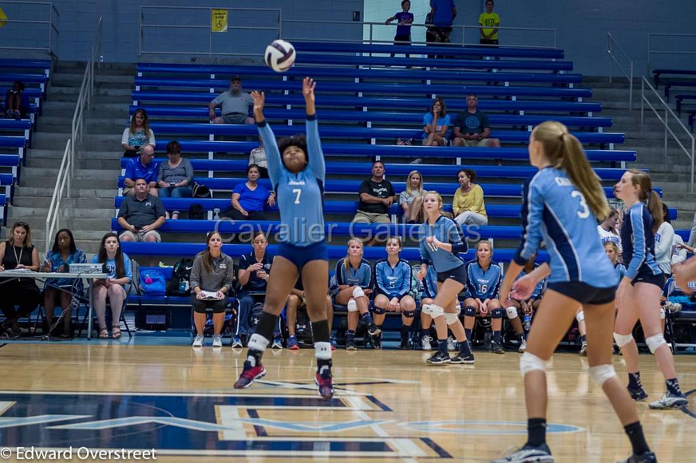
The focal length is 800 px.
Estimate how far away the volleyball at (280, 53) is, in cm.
605.1
